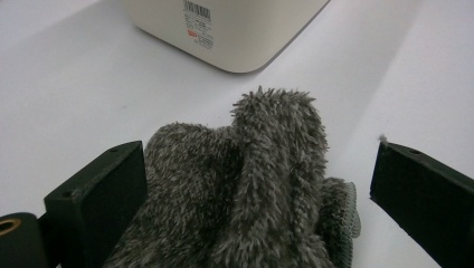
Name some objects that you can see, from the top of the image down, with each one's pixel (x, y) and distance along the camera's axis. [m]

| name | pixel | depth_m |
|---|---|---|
| white plastic bin | [233, 36] | 0.180 |
| gray fluffy cloth | [253, 191] | 0.075 |

